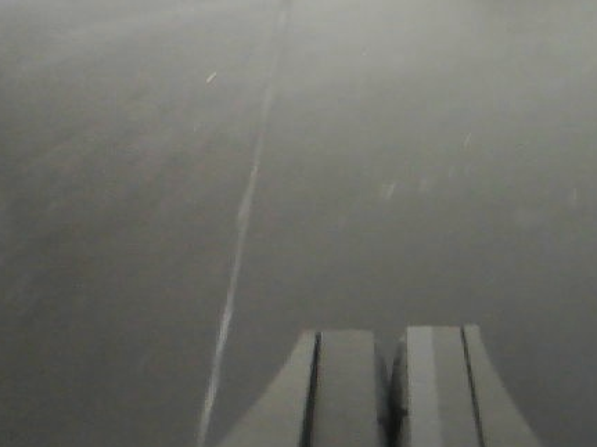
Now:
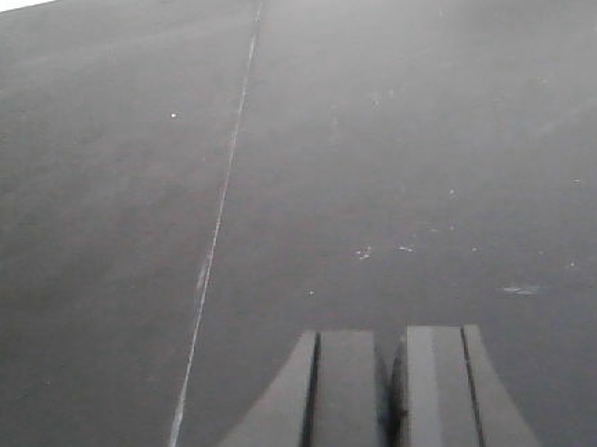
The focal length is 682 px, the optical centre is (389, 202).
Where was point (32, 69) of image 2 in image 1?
[76, 38]
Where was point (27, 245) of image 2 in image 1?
[82, 186]
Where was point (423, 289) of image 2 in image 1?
[440, 218]
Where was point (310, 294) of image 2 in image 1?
[340, 223]
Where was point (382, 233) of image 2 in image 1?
[404, 173]
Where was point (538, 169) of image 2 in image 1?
[546, 119]
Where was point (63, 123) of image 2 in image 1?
[108, 85]
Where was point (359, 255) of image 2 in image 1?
[383, 191]
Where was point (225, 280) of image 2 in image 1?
[263, 212]
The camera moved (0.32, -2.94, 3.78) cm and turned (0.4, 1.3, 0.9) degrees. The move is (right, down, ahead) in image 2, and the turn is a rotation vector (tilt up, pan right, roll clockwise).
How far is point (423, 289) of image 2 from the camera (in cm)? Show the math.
Match in image 1: (440, 218)
Lens distortion: small
Without the rotation = (440, 218) rotated by (-0.4, -1.3, -0.9) degrees = (425, 222)
Disparity in y = 222 - 289 = -67 px
Pixels from centre = 222 - 202 = 20 px
Depth = (focal length · move down - pixels from centre · move ahead) / disparity = (682 · (-2.94) - 20 · 3.78) / (-67) = (-2005.08 - 75.6) / (-67) = -2080.68 / (-67) = 31.1 cm
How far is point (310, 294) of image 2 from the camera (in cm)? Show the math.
Match in image 1: (340, 223)
Lens distortion: small
Without the rotation = (340, 223) rotated by (-0.4, -1.3, -0.9) degrees = (325, 229)
Disparity in y = 229 - 294 = -65 px
Pixels from centre = 229 - 202 = 27 px
Depth = (focal length · move down - pixels from centre · move ahead) / disparity = (682 · (-2.94) - 27 · 3.78) / (-65) = (-2005.08 - 102.06) / (-65) = -2107.14 / (-65) = 32.4 cm
